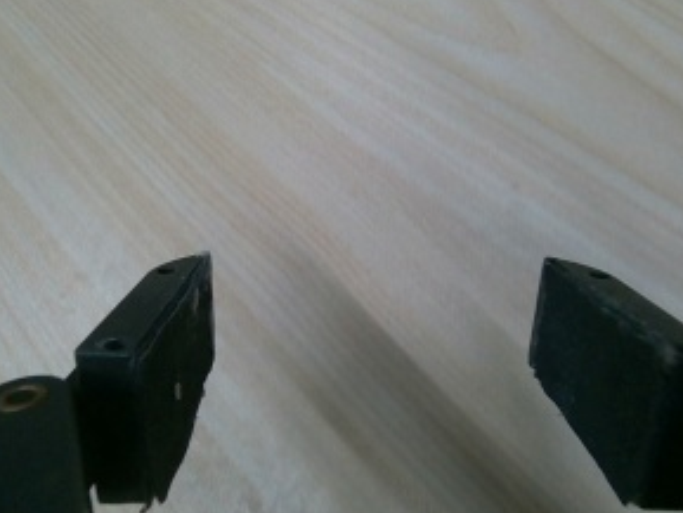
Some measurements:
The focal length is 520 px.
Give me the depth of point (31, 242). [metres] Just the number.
0.150
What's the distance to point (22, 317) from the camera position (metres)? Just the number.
0.144
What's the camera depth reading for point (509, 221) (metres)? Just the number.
0.133
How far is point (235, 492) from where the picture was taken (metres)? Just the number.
0.124
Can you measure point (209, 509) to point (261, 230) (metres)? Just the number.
0.072
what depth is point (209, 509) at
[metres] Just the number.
0.124
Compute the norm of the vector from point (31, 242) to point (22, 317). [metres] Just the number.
0.023
